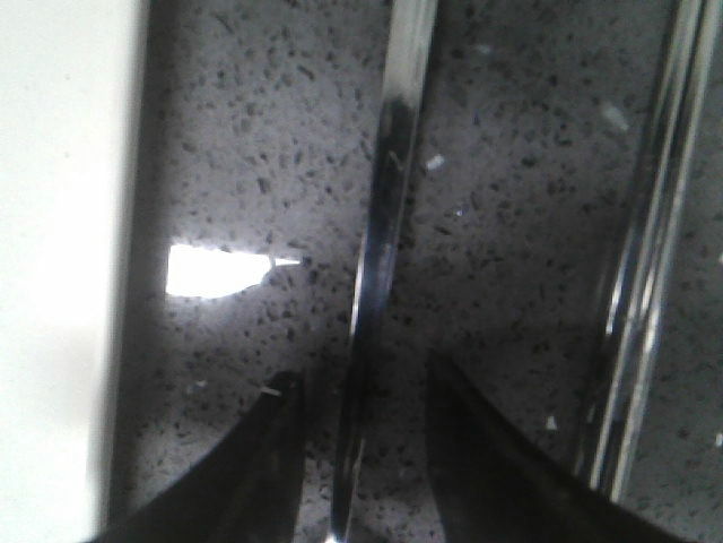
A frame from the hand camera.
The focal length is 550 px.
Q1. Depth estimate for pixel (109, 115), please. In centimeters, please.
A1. 11.2

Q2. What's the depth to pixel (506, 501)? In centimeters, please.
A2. 6.9

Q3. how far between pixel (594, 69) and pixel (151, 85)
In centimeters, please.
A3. 9.0

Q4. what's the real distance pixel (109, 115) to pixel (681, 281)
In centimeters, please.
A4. 12.5

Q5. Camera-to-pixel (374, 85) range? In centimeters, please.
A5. 11.4

